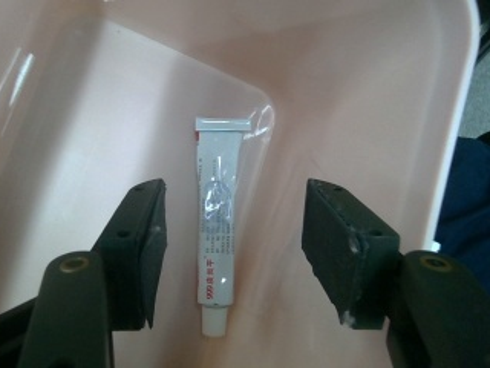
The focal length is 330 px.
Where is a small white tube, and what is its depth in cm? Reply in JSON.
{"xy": [216, 236], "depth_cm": 19.9}
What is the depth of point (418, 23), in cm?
12.1
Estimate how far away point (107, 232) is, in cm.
7.7
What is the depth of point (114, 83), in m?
0.197
